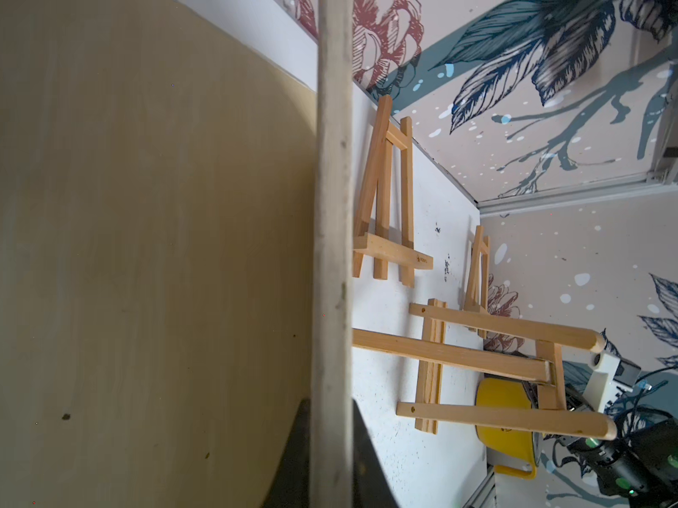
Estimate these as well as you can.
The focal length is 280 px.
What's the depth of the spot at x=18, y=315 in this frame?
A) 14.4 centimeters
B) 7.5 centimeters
A)
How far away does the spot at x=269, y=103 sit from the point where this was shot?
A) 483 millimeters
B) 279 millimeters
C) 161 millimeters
B)
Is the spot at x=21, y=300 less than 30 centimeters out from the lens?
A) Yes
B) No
A)
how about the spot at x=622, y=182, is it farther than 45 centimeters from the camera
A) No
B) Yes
B)
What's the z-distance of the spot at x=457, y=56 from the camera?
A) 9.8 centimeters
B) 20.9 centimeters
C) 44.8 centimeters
C)
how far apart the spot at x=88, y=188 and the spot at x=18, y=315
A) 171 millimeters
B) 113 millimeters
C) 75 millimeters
C)
